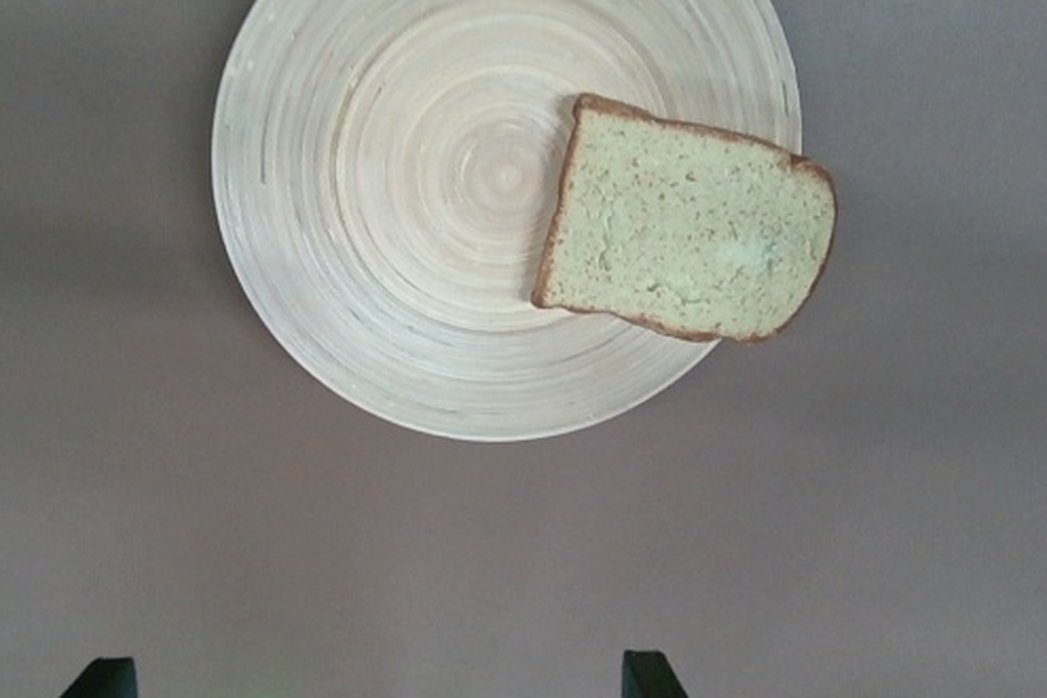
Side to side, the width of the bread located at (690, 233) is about 14 cm.
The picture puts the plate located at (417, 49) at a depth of 42 cm.
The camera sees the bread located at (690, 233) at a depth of 43 cm.
